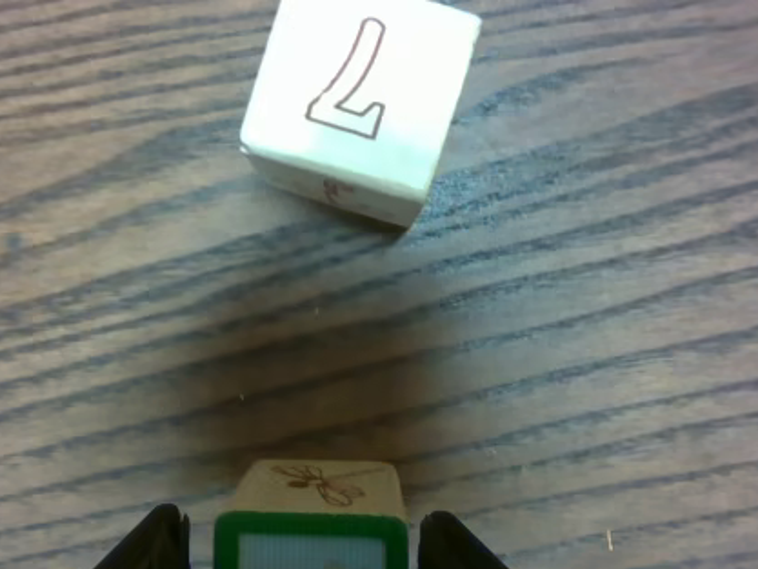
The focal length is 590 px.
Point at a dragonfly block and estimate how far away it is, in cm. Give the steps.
Location: (313, 526)
Opposite edges: (215, 557), (406, 557)
Apparent size = 406 - 215 = 191 px
Actual size ~ 2.4 cm
Depth = focal length * actual size / apparent size = 590 * 2.4 / 191 = 7.4 cm
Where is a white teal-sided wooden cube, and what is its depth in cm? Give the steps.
Location: (366, 57)
Opposite edges: (260, 65), (449, 124)
Apparent size = sqrt((449 - 260)**2 + (124 - 65)**2) = 198 px
Actual size ~ 3.0 cm
Depth = focal length * actual size / apparent size = 590 * 3.0 / 198 = 8.9 cm
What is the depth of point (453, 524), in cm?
8.6
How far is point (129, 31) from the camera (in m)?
0.121
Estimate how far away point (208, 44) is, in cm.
12.0
